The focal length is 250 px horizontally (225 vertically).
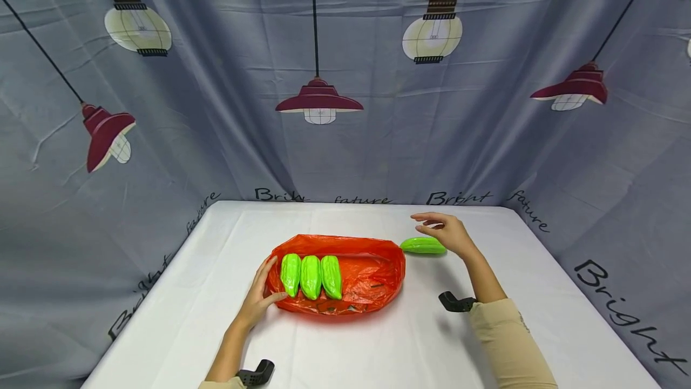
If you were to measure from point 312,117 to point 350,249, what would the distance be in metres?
0.373

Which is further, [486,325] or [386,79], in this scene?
[386,79]

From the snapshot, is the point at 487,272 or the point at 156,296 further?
the point at 156,296

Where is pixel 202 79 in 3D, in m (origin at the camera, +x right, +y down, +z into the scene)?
(-0.297, -0.276, 0.549)

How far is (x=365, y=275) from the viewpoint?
2.032ft

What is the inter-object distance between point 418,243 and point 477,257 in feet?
0.680

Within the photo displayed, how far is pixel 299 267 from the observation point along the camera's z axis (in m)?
0.600

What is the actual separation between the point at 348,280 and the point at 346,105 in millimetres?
462

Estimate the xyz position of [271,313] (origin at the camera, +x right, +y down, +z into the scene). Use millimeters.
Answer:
(-146, 281, 542)

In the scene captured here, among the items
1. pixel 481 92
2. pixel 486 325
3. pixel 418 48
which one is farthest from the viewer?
pixel 481 92

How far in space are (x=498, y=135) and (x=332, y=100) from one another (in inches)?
17.90

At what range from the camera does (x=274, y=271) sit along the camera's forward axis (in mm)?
556

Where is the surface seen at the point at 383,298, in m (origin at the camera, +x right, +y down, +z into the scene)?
(0.088, 0.231, 0.508)

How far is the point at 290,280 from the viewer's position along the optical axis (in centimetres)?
56.1

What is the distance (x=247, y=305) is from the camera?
1.611ft

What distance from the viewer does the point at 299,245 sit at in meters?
0.627

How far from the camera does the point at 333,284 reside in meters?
0.549

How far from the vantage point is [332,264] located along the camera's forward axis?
0.596 metres

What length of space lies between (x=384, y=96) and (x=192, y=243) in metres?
0.663

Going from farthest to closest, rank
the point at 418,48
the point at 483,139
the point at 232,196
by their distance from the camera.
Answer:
the point at 232,196 > the point at 483,139 > the point at 418,48

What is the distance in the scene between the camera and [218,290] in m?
0.582

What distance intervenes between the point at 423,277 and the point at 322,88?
1.805ft
